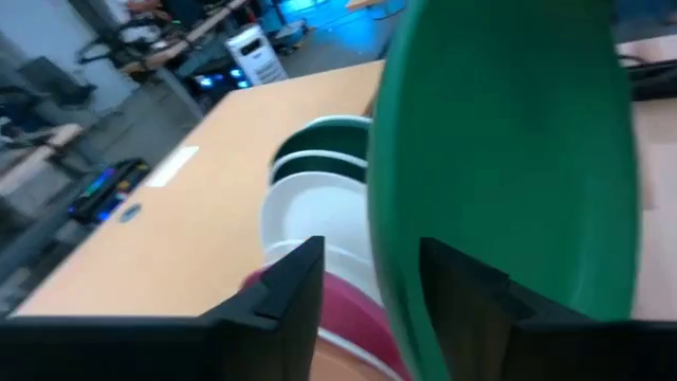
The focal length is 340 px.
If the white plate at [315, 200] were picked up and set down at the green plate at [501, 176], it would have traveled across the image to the right.
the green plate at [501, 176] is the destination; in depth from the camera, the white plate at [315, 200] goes closer
